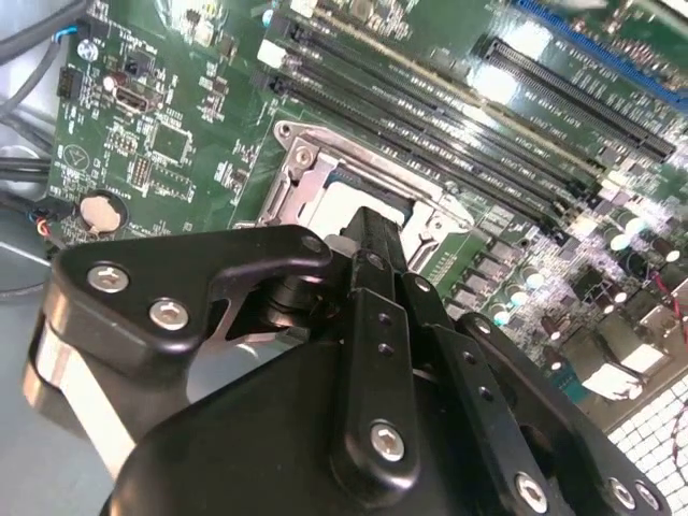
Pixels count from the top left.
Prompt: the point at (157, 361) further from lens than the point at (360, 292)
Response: No

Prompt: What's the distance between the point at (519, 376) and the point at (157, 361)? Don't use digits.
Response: Eight centimetres

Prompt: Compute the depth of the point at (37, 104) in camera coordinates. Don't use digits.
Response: Twenty-one centimetres

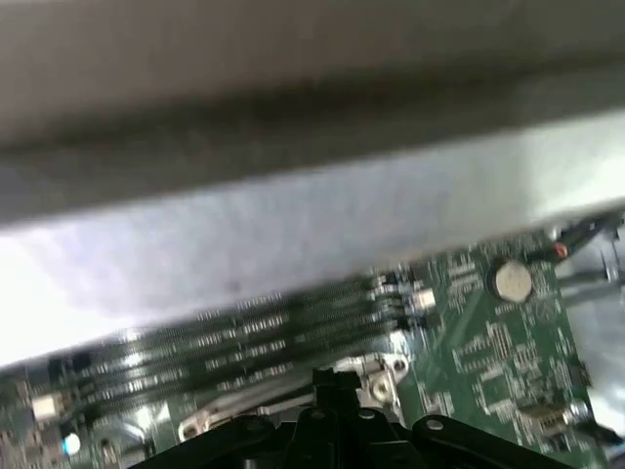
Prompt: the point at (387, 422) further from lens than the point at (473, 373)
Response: No

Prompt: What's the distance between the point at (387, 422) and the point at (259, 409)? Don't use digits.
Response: Seven centimetres

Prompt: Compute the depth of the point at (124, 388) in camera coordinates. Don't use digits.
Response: Sixteen centimetres

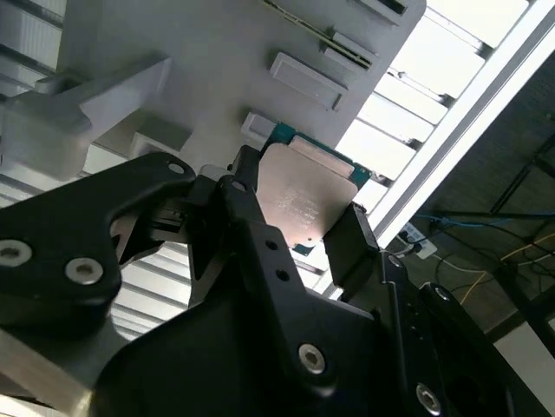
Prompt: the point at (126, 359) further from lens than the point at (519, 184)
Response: No

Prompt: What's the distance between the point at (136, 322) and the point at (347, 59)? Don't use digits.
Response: Thirty-seven centimetres

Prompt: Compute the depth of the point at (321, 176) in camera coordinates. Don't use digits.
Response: Fourteen centimetres

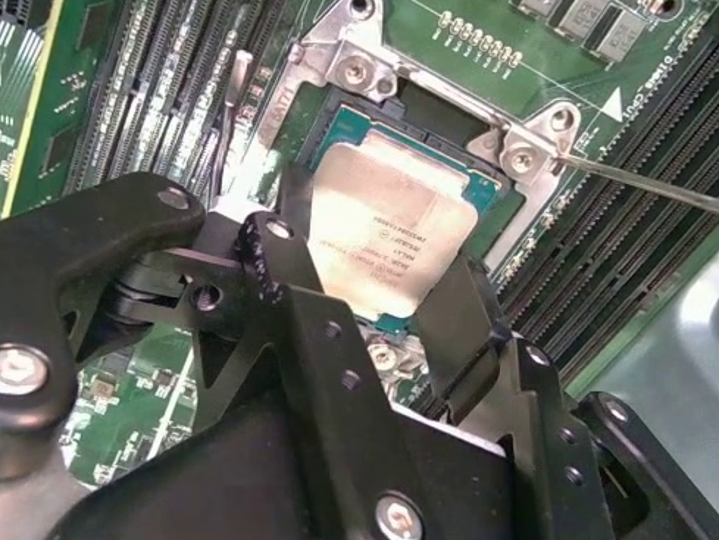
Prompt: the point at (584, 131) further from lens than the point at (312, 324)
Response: Yes

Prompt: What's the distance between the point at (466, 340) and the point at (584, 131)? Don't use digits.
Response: Six centimetres

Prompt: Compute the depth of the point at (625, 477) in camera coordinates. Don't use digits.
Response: Ten centimetres

